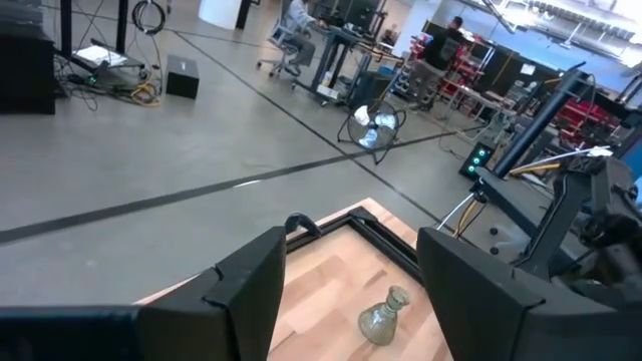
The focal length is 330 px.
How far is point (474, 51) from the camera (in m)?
5.361
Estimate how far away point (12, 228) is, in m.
1.386
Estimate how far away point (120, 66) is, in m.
2.805
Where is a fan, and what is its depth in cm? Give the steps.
Location: (373, 124)
Endpoints: (350, 114), (394, 140)
Apparent size = sqrt((394 - 350)**2 + (140 - 114)**2) = 51 px
True size ~ 56.6 cm
Depth = focal length * true size / apparent size = 330 * 56.6 / 51 = 366.2 cm
